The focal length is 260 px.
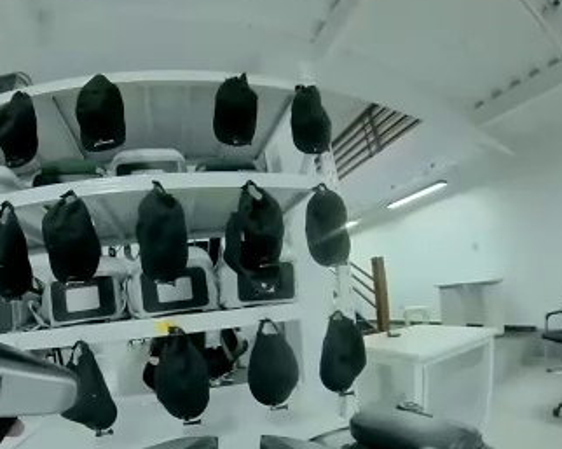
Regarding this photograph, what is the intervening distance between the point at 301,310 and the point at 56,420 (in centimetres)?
105.5

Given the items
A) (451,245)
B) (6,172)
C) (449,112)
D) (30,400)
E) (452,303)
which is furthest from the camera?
(451,245)

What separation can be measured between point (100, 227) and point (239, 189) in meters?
0.617

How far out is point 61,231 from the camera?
518 mm

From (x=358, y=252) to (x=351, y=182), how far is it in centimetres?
153.7

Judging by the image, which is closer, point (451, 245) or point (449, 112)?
point (449, 112)

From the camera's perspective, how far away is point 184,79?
0.896 metres

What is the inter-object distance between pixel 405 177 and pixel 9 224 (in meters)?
5.030

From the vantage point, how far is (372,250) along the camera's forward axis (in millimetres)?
5240

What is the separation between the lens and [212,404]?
34.97 inches

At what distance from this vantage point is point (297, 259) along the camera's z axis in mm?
1144

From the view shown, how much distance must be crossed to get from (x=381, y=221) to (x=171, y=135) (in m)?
4.656

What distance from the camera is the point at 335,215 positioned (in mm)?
826

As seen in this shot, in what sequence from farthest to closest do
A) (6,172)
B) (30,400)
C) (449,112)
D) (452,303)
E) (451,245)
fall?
(451,245) > (452,303) > (449,112) > (6,172) > (30,400)

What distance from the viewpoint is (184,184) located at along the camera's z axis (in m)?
0.766

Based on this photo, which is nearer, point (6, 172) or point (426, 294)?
point (6, 172)

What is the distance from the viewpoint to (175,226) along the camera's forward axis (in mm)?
631

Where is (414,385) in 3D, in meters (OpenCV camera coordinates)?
(0.623, 0.657, 0.979)

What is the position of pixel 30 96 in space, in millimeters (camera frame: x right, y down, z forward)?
(-812, -519, 680)

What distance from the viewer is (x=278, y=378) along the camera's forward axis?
0.617 meters

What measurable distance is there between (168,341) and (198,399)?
0.176 metres

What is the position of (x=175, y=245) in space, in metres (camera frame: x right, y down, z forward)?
(-0.266, 0.044, 0.639)

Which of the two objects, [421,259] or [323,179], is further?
[421,259]
